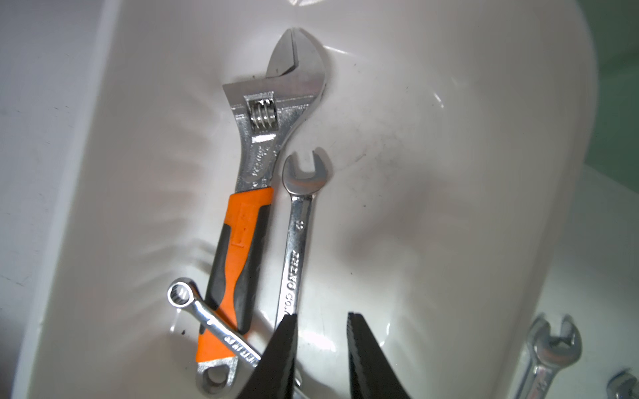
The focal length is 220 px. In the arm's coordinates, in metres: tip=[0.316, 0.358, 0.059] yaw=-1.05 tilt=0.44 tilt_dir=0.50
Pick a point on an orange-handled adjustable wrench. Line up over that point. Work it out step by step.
Orange-handled adjustable wrench: at (256, 165)
Spot straight below the gripper: (319, 284)
Gap right in the picture ≈ -0.037 m
Gap up in the picture ≈ 0.066 m
Picture right, in the arm's axes = (cos(yaw), sin(yaw)) = (cos(-1.05), sin(-1.05)) = (0.498, -0.867)
Picture up, in the arm's axes = (-sin(yaw), cos(yaw)) = (0.867, 0.498)
Move = gap right * picture right + gap up * picture up = -0.037 * (0.498, -0.867) + 0.066 * (0.867, 0.498) = (0.039, 0.065) m
Goal = tip + move = (0.316, 0.358) + (0.039, 0.065) = (0.355, 0.423) m
Distance to move = sqrt(0.039^2 + 0.065^2) = 0.076 m
Lined up before moving (within 0.02 m)? 0.076 >= 0.02, so no
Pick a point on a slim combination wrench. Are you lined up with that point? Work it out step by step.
Slim combination wrench: at (295, 248)
Spot straight below the gripper: (319, 284)
Gap right in the picture ≈ -0.015 m
Gap up in the picture ≈ 0.021 m
Picture right, in the arm's axes = (cos(yaw), sin(yaw)) = (cos(-1.05), sin(-1.05)) = (0.498, -0.867)
Picture up, in the arm's axes = (-sin(yaw), cos(yaw)) = (0.867, 0.498)
Move = gap right * picture right + gap up * picture up = -0.015 * (0.498, -0.867) + 0.021 * (0.867, 0.498) = (0.011, 0.023) m
Goal = tip + move = (0.316, 0.358) + (0.011, 0.023) = (0.327, 0.381) m
Distance to move = sqrt(0.011^2 + 0.023^2) = 0.025 m
Lined up (within 0.02 m)? 0.025 >= 0.02, so no
